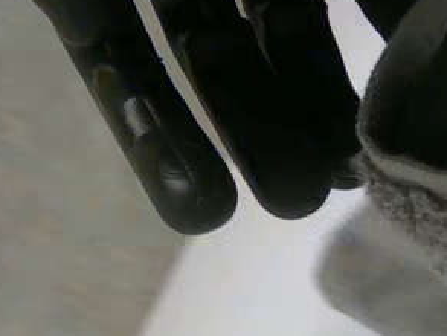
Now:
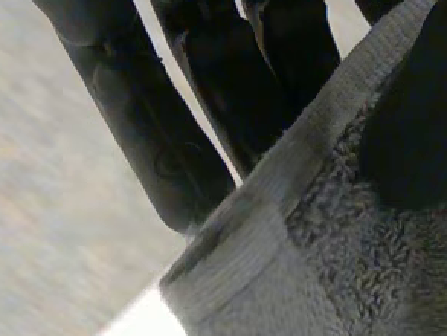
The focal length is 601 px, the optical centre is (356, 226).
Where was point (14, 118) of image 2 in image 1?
[14, 158]
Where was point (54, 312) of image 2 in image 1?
[107, 308]
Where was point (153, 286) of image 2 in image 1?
[180, 260]
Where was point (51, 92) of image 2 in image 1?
[36, 125]
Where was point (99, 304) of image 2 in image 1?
[141, 289]
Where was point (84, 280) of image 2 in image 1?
[122, 274]
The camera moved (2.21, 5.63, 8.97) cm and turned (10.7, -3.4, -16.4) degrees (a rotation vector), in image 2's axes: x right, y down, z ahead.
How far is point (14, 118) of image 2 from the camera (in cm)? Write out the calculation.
Match in image 1: (14, 158)
Lens distortion: small
Without the rotation = (14, 158) rotated by (-10.7, 3.4, 16.4) degrees = (80, 185)
Disparity in y = 185 − 118 = 67 px
Pixels from centre = 185 − 226 = -41 px
Depth = (focal length × move down − pixels from centre × move ahead) ÷ disparity = (601 × 5.63 − (-41) × 8.97) ÷ 67 = (3383.63 − (-367.77)) ÷ 67 = 3751.4 ÷ 67 = 56.0 cm
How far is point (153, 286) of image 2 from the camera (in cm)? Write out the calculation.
Match in image 1: (180, 260)
Lens distortion: small
Without the rotation = (180, 260) rotated by (-10.7, 3.4, 16.4) degrees = (196, 325)
Disparity in x = 196 − 153 = 43 px
Pixels from centre = 196 − 356 = -160 px
Depth = (focal length × move right − pixels from centre × move ahead) ÷ disparity = (601 × 2.21 − (-160) × 8.97) ÷ 43 = (1328.21 − (-1435.2)) ÷ 43 = 2763.41 ÷ 43 = 64.3 cm
